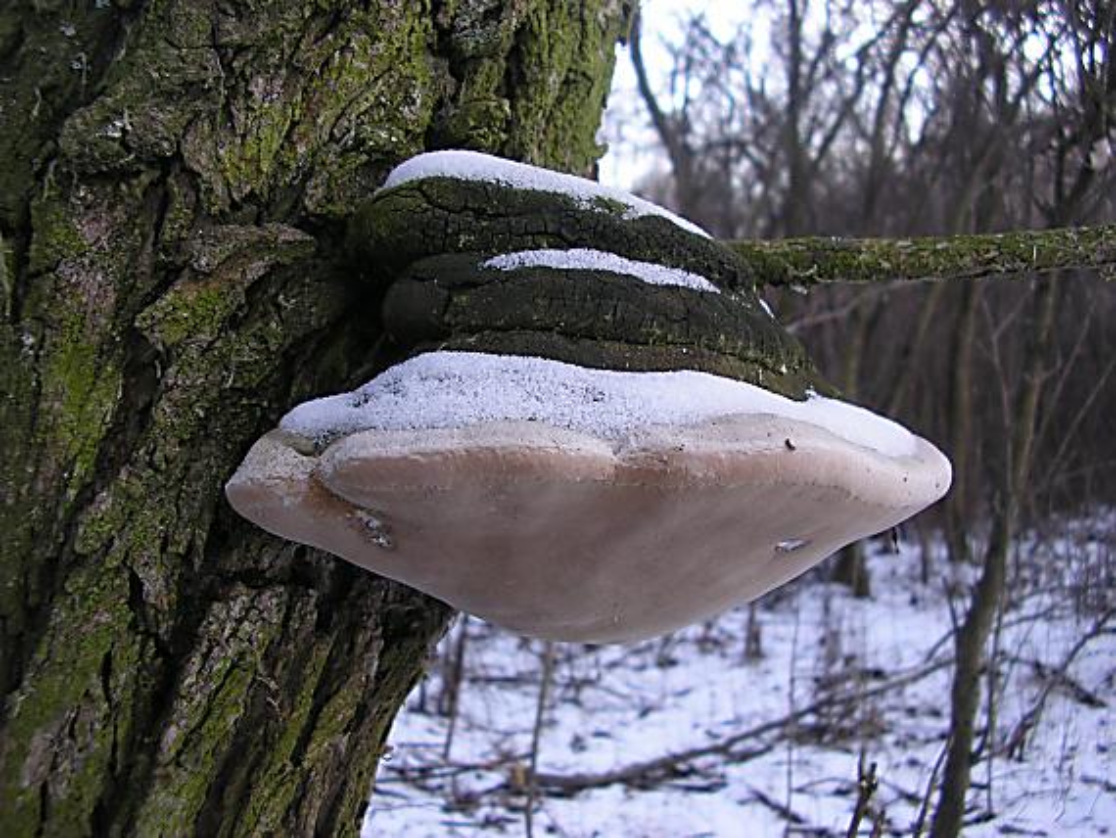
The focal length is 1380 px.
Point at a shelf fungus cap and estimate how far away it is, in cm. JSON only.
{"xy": [580, 488], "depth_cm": 44.4}
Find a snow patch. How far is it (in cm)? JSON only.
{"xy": [568, 400], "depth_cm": 47.1}
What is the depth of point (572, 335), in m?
0.51
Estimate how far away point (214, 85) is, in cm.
55.2
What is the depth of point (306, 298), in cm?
57.7
